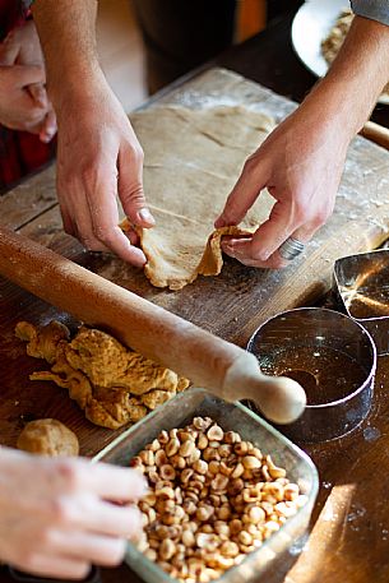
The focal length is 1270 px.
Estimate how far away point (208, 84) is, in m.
1.342
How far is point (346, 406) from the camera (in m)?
0.958
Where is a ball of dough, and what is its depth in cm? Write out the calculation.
Pixel: (49, 438)
Opposite edges: (19, 435), (78, 444)
Size in the image = √((78 − 19)² + (444 − 435)²) = 60 px
Real size ≈ 4.4 cm
Distance = focal length × real size / size in the image = 1270 × 4.4 / 60 = 93.1 cm
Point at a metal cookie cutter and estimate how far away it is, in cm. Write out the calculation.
Pixel: (320, 369)
Opposite edges: (290, 310), (351, 430)
Size in the image = √((351 − 290)² + (430 − 310)²) = 135 px
Real size ≈ 10.8 cm
Distance = focal length × real size / size in the image = 1270 × 10.8 / 135 = 101.6 cm
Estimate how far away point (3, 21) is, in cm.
130.4
